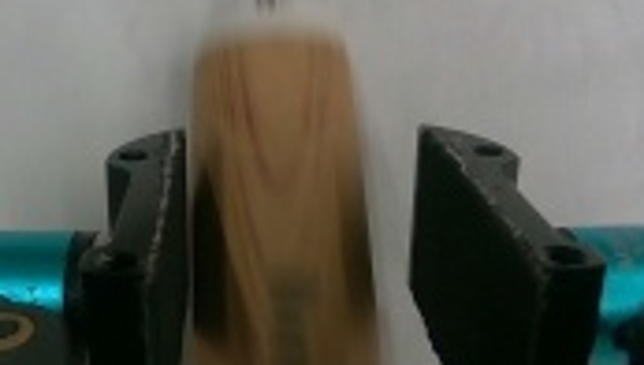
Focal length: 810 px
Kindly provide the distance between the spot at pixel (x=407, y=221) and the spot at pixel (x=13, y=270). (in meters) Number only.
0.059

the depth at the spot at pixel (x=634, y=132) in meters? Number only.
0.127

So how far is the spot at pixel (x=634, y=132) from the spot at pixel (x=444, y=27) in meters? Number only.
0.032

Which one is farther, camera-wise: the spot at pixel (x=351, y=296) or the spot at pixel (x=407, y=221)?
spot at pixel (x=407, y=221)

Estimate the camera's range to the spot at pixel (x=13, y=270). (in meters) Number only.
0.075

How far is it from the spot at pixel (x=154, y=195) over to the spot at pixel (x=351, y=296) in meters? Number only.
0.026

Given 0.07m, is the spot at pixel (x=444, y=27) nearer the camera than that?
No

